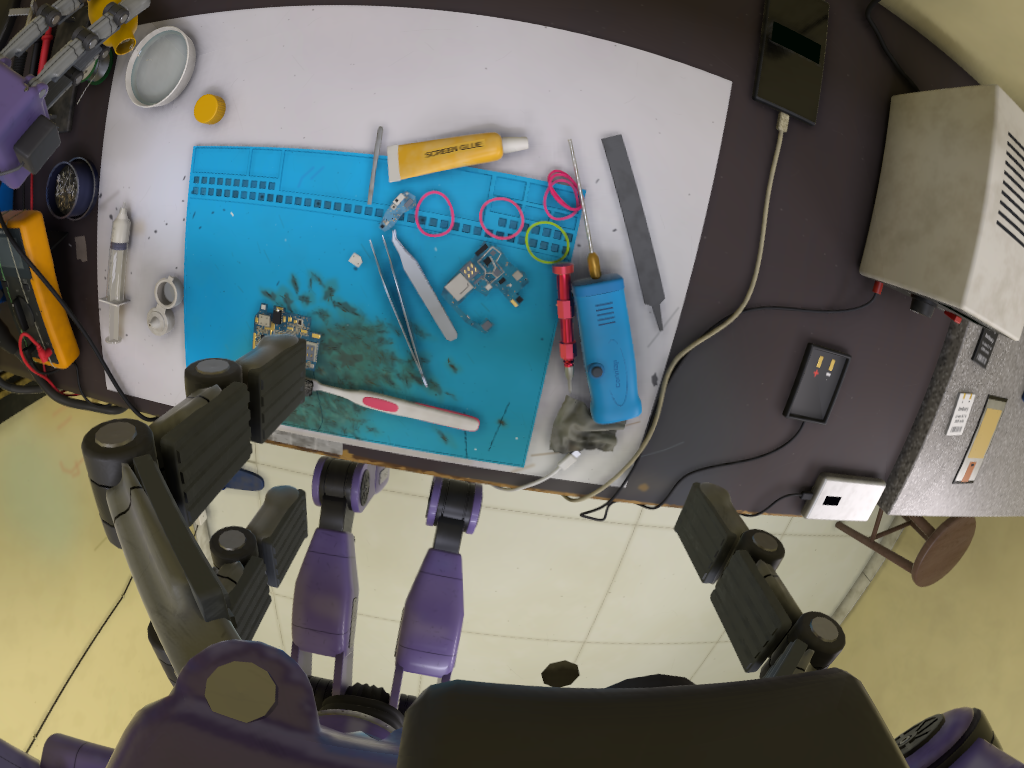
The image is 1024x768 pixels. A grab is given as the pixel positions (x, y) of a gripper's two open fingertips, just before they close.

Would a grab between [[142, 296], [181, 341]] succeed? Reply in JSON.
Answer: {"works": true}

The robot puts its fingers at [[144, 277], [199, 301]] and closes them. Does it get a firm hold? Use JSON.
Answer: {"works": true}

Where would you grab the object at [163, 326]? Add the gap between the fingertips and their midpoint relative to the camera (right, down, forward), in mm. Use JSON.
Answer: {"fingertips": [[147, 334], [183, 271]], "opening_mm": 86, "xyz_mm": [-341, -78, 380]}

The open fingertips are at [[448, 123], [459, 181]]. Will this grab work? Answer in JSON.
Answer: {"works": true}

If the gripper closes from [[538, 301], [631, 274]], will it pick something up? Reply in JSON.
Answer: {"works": true}

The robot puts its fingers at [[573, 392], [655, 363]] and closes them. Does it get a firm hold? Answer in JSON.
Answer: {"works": false, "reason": "off_balance"}

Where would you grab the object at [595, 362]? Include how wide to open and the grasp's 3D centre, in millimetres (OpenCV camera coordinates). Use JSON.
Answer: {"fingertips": [[540, 303], [628, 271]], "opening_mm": 78, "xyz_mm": [61, -80, 389]}

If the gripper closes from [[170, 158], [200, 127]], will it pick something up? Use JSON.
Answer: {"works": false, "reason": "misses"}

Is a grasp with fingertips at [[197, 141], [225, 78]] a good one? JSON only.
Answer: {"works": true}

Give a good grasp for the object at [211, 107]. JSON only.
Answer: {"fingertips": [[203, 134], [221, 85]]}

